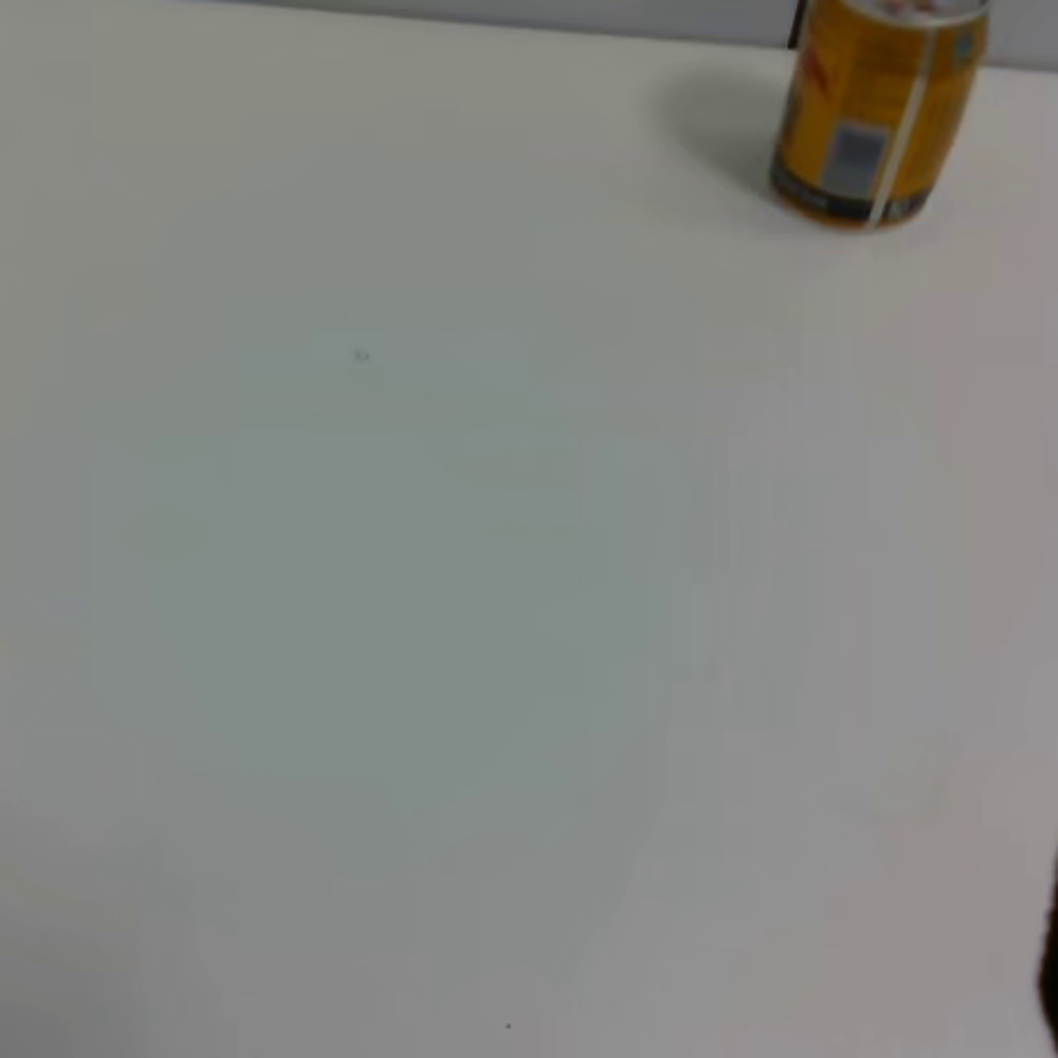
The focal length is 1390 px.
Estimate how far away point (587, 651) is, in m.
0.417
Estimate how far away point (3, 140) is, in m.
0.583
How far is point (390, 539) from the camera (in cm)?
44.5
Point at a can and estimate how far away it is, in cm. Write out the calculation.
Pixel: (878, 108)
Edges: (791, 83), (959, 123)
Apparent size = sqrt((959 - 791)^2 + (123 - 83)^2) = 173 px
Actual size ≈ 6.2 cm
Distance from the camera = focal length * actual size / apparent size = 1390 * 6.2 / 173 = 49.8 cm
